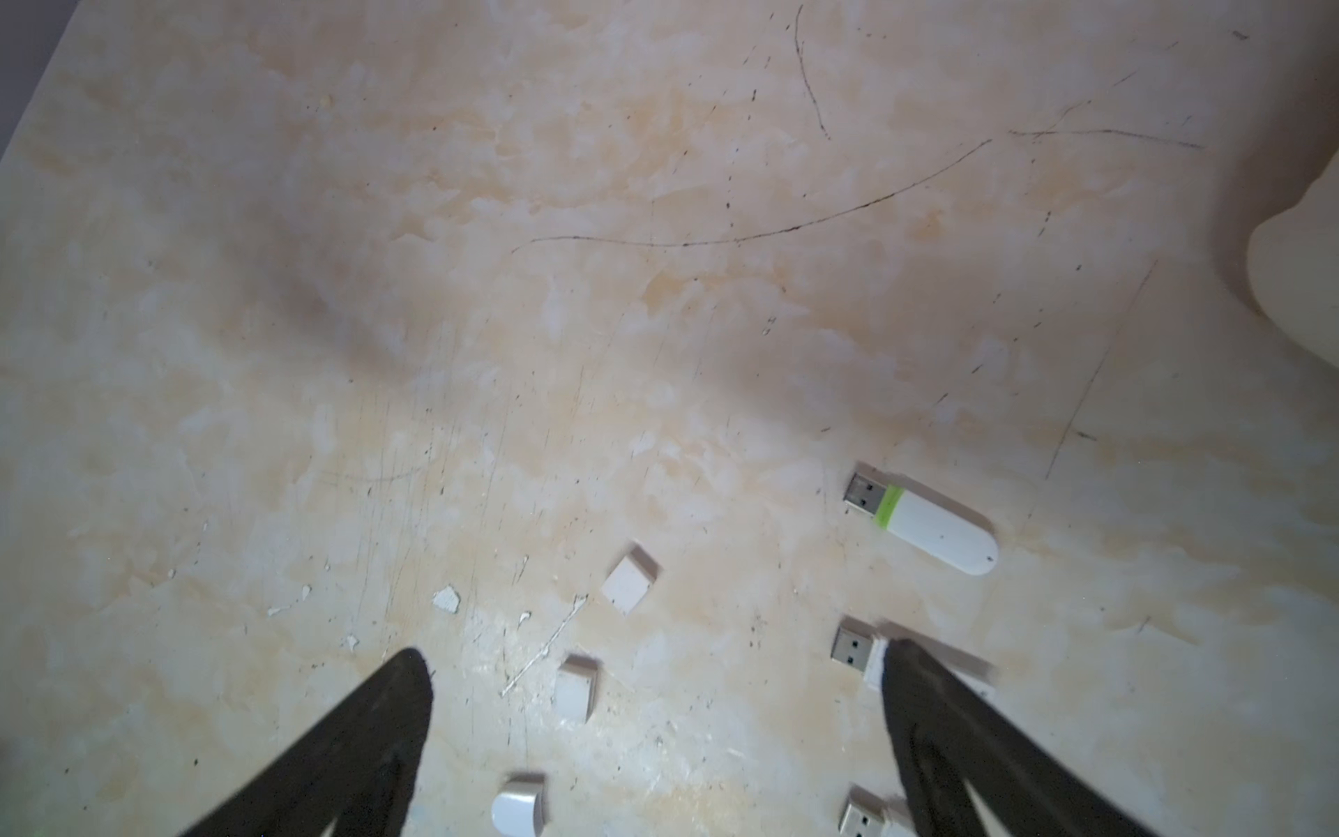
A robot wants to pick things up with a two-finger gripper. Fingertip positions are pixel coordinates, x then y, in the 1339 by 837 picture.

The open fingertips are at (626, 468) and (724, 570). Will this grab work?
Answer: No

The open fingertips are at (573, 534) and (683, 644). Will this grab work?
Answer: Yes

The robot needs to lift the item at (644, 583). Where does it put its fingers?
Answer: [[598, 549], [665, 616]]

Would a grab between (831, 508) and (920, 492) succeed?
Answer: No

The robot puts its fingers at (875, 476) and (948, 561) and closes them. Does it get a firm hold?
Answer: No

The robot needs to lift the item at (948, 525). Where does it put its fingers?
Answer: [[891, 567], [930, 469]]

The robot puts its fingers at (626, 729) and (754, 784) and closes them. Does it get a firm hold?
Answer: No

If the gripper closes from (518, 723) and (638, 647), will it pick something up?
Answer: No

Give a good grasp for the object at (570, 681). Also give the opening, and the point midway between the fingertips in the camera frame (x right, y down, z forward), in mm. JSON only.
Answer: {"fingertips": [[514, 651], [645, 722]], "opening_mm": 64, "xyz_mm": [-33, 114, 203]}

